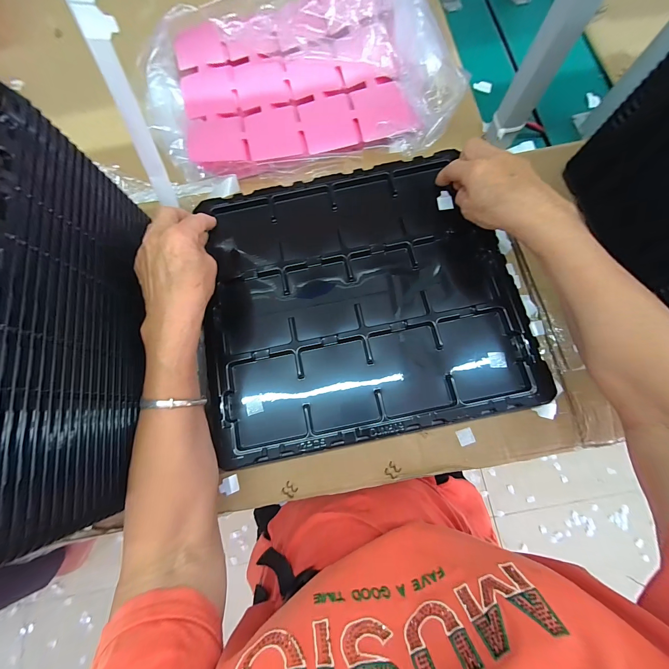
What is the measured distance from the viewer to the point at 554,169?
417 mm

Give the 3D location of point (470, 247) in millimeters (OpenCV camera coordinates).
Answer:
(171, -110, 365)

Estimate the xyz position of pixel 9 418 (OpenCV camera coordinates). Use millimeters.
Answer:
(-201, 52, 179)

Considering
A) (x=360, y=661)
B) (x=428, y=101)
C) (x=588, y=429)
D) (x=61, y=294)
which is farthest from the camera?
(x=428, y=101)

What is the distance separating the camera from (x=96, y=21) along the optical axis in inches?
8.79

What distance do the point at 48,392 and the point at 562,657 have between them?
351 millimetres

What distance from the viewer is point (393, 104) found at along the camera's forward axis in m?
0.422

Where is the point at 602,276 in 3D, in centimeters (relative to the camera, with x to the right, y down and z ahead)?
(23.1, -5.0, 25.0)

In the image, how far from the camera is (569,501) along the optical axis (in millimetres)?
1018

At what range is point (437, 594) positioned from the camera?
8.15 inches

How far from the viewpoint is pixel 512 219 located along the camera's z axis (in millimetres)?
283

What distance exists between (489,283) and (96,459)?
0.430 meters

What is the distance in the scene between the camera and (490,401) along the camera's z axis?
30.8 centimetres

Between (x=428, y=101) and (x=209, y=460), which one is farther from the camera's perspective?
(x=428, y=101)

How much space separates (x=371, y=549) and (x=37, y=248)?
1.186 feet

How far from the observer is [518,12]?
535mm

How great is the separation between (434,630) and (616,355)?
254 millimetres

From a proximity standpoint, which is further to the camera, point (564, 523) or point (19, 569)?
point (564, 523)

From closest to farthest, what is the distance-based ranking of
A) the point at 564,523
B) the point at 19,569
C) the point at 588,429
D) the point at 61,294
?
1. the point at 61,294
2. the point at 588,429
3. the point at 19,569
4. the point at 564,523

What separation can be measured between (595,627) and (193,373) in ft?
1.084

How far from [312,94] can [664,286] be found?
52.8 cm

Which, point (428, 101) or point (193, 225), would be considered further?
point (428, 101)

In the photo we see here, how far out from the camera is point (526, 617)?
0.172 m
